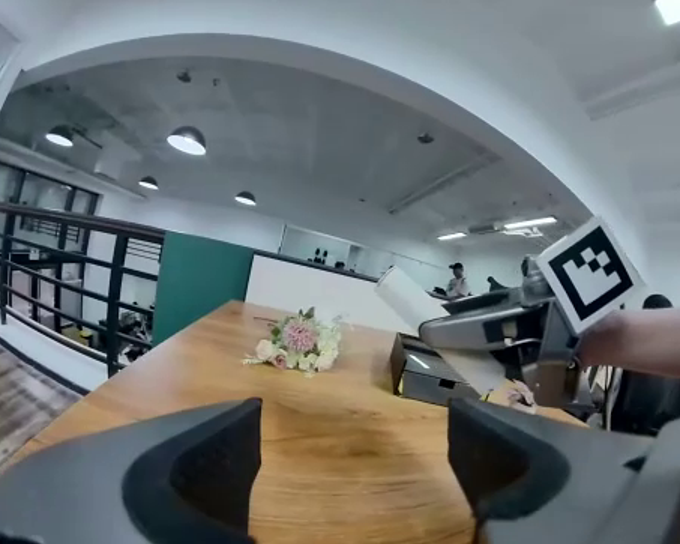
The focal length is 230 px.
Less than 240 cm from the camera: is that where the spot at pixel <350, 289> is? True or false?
true

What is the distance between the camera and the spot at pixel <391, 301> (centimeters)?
23 cm

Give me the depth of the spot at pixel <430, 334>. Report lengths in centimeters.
19 cm

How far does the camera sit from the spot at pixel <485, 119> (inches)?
46 in

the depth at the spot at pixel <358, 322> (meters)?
1.00 m

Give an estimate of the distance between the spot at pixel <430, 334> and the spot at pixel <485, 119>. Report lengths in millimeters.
1663 mm

